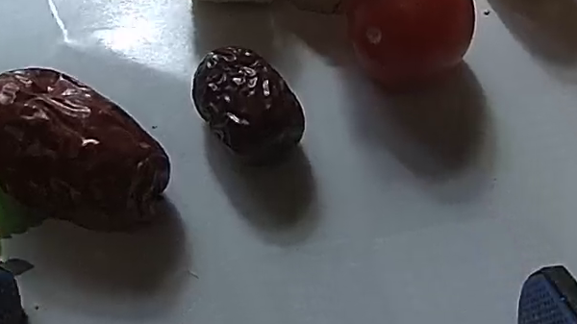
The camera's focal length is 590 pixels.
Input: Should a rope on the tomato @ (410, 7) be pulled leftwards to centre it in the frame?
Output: yes
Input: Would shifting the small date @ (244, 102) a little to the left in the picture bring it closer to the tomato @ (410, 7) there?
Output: no
